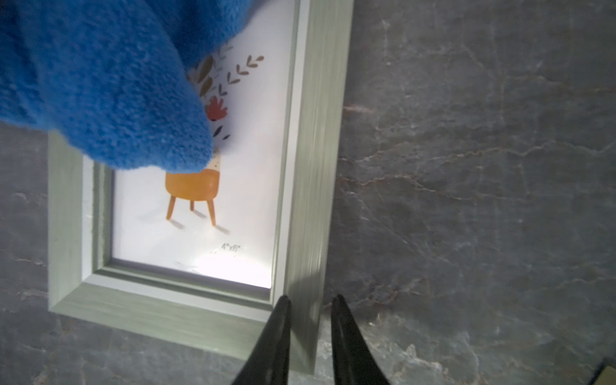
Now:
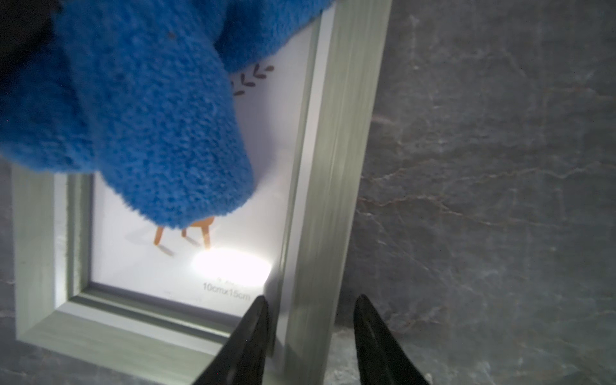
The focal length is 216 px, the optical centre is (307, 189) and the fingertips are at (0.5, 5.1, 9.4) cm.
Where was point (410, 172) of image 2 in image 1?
[387, 154]
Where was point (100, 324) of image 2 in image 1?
[121, 292]
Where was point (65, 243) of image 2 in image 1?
[91, 221]
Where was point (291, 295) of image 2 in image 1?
[285, 266]
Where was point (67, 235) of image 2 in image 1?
[93, 213]
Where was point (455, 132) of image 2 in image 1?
[425, 118]
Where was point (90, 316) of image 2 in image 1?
[112, 285]
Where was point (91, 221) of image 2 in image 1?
[113, 203]
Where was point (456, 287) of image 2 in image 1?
[433, 259]
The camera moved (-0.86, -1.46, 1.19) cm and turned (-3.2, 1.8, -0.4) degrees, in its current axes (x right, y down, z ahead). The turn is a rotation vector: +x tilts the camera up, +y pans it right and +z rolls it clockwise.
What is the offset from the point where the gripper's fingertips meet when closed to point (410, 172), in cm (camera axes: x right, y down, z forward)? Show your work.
Same point in image 1: (387, 154)
Lens distortion: small
Without the rotation = (387, 154) rotated by (3.2, -1.8, 0.4) degrees = (380, 142)
Shift in x = 380 − 410 = -30 px
Pixels from centre = 380 − 307 = 73 px
Depth = (focal length × move right − pixels from centre × move ahead) ÷ shift = (216 × (-0.86) − 73 × 1.19) ÷ (-30) = (-185.76 − 86.87) ÷ (-30) = -272.63 ÷ (-30) = 9.1 cm
Right of the camera = (x − centre x) × depth ÷ focal length = (410 − 307) × 9.1 ÷ 216 = 4.3 cm
Down from the camera = (y − centre y) × depth ÷ focal length = (172 − 189) × 9.1 ÷ 216 = -0.7 cm
Offset = (right, down, depth) − fingertips = (4.3, -0.7, 9.1) − (0.5, 5.1, 9.4) = (3.8, -5.8, -0.3) cm
Between the fingers? no
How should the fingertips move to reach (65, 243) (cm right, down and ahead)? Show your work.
Same point in image 1: (91, 221)
Lens distortion: small
Without the rotation = (91, 221) rotated by (3.2, -1.8, 0.4) degrees = (78, 208)
Shift in y = 208 − 243 = -35 px
Pixels from centre = 208 − 189 = 19 px
Depth = (focal length × move down − pixels from centre × move ahead) ÷ shift = (216 × (-1.46) − 19 × 1.19) ÷ (-35) = (-315.36 − 22.61) ÷ (-35) = -337.97 ÷ (-35) = 9.7 cm
Right of the camera = (x − centre x) × depth ÷ focal length = (65 − 307) × 9.7 ÷ 216 = -10.9 cm
Down from the camera = (y − centre y) × depth ÷ focal length = (243 − 189) × 9.7 ÷ 216 = 2.4 cm
Offset = (right, down, depth) − fingertips = (-10.9, 2.4, 9.7) − (0.5, 5.1, 9.4) = (-11.4, -2.7, 0.3) cm
Between the fingers? no
